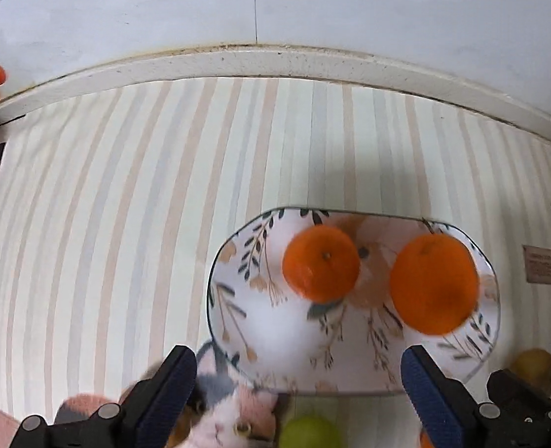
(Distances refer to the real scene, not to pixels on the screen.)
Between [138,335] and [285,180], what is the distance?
0.217 meters

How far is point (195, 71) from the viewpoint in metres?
0.367

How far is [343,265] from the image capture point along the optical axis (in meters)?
0.228

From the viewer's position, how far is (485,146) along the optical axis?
341mm

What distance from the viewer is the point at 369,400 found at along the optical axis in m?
0.234

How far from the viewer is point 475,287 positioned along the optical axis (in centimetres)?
20.0

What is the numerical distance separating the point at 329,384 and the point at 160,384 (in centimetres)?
18.3

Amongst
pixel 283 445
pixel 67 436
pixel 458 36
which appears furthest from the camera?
pixel 458 36

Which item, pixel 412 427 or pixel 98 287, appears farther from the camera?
pixel 98 287

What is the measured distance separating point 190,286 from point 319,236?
133 mm

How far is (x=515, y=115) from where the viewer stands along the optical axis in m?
0.346

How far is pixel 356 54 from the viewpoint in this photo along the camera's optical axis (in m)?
0.336

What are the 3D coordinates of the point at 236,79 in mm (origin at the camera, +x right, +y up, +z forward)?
(-54, 196, 374)

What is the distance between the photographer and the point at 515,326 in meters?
0.253

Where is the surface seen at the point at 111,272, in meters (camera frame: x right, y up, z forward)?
(-0.174, -0.045, 0.283)

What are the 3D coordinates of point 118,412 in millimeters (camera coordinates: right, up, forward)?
(-45, -50, 64)

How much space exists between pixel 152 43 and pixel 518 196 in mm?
529

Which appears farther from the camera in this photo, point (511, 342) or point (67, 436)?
point (511, 342)

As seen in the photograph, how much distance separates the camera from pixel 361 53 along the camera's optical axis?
336 mm

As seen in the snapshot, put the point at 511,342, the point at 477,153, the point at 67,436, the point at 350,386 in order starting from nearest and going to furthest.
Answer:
the point at 67,436
the point at 350,386
the point at 511,342
the point at 477,153

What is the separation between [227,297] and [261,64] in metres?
0.292

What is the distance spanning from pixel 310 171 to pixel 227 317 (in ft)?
0.564

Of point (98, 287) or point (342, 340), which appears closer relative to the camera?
point (342, 340)
